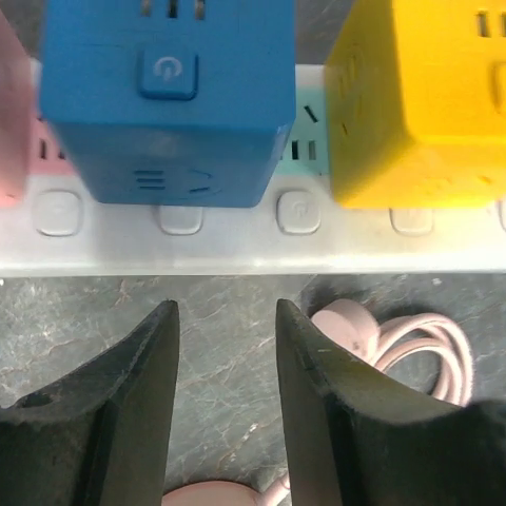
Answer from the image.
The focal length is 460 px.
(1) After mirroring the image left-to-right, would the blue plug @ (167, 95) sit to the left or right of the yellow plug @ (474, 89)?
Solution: right
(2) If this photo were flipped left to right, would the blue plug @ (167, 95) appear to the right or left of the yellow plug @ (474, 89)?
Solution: right
